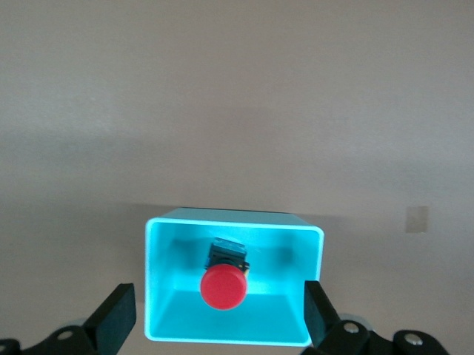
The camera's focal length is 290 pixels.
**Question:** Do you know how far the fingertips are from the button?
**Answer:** 6.8 centimeters.

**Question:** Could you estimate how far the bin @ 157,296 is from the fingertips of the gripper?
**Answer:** 12.1 centimeters.

